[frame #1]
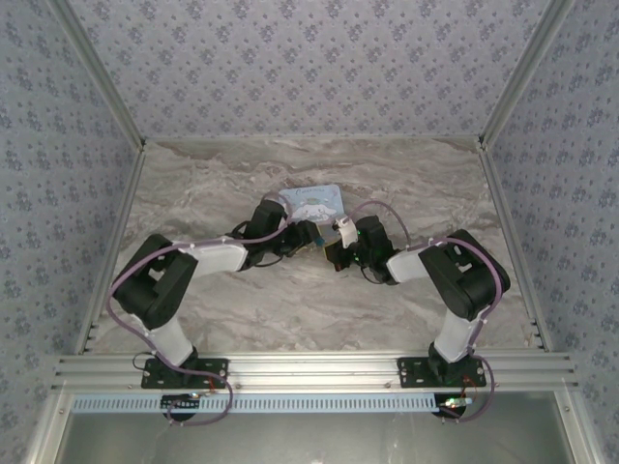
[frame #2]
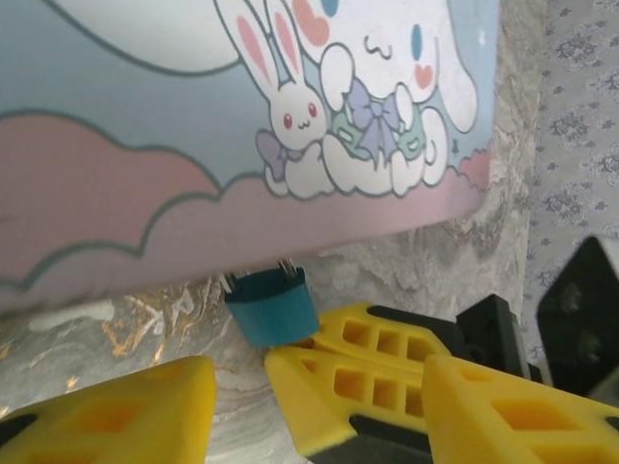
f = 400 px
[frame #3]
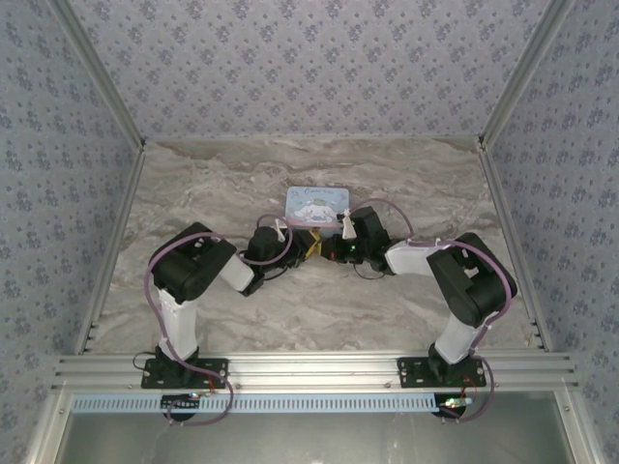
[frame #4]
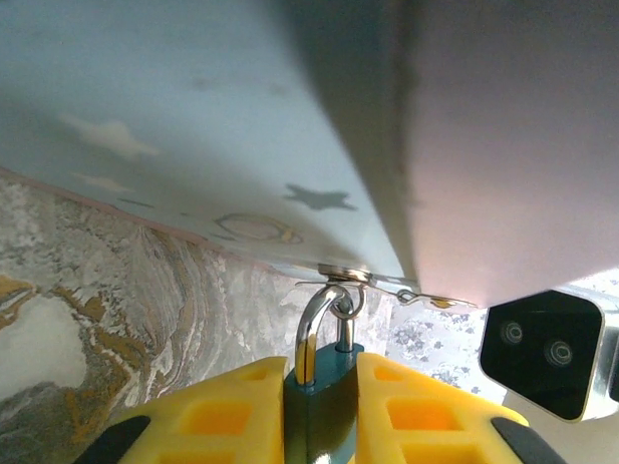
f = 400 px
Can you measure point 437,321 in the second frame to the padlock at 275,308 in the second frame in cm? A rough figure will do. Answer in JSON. {"result_cm": 7}
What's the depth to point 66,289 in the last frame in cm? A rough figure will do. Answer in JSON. {"result_cm": 7}
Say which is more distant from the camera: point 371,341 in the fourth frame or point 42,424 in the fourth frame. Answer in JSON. {"result": "point 371,341 in the fourth frame"}
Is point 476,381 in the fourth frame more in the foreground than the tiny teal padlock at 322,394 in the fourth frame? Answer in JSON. {"result": false}
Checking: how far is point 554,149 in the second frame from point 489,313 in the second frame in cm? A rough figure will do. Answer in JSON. {"result_cm": 54}
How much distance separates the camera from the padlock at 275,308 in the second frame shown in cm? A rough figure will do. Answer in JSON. {"result_cm": 12}
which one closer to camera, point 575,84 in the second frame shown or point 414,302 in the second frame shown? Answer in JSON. {"result": "point 414,302 in the second frame shown"}
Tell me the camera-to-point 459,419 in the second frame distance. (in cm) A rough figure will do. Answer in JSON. {"result_cm": 7}
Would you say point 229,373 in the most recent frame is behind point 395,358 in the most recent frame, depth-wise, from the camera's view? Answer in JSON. {"result": false}
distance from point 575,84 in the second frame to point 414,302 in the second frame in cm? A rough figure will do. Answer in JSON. {"result_cm": 51}
